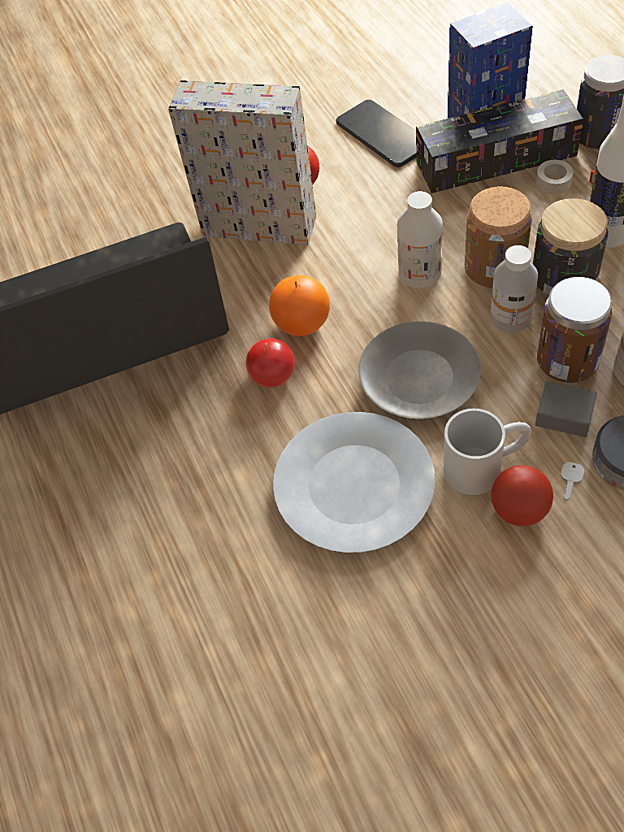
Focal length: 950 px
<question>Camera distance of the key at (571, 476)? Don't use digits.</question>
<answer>One hundred eight centimetres</answer>
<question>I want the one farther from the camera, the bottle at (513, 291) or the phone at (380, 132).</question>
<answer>The phone</answer>
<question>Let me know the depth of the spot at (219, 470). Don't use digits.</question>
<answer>One hundred thirteen centimetres</answer>
